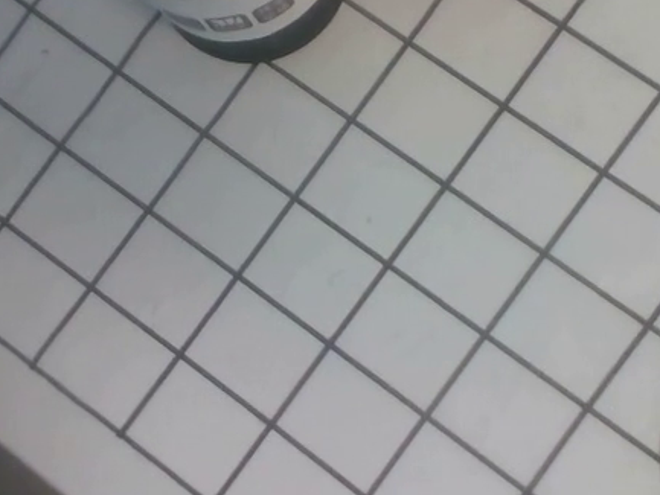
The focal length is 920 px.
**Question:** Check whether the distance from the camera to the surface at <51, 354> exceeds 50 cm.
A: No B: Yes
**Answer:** A: No

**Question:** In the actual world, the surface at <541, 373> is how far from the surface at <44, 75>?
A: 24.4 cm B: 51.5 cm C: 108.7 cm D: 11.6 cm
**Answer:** A: 24.4 cm

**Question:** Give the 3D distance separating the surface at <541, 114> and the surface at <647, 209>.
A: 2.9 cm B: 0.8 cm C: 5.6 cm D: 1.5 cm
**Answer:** C: 5.6 cm

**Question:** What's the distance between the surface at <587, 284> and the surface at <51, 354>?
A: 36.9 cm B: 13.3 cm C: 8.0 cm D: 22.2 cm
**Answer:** D: 22.2 cm

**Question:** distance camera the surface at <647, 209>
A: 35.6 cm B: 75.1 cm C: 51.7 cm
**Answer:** A: 35.6 cm

